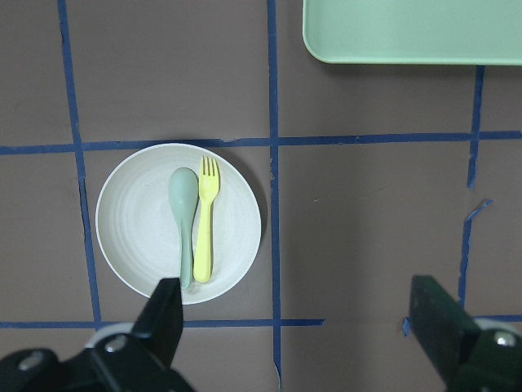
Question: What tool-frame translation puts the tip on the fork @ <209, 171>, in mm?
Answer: left by 89, up by 4, forward by 305

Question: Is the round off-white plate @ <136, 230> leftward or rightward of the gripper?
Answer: left

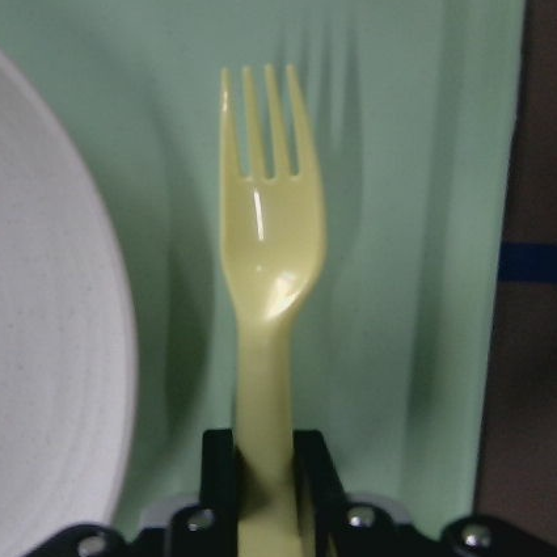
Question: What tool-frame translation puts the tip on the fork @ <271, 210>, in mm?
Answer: right by 2, up by 68, back by 2

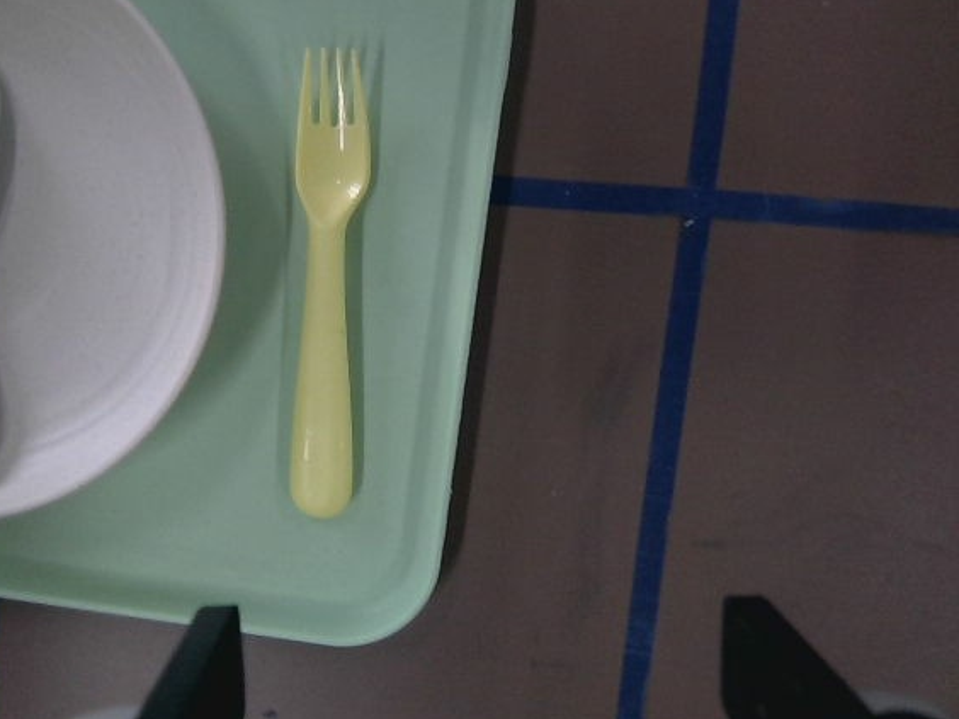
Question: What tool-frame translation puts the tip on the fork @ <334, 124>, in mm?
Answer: left by 41, up by 117, forward by 118

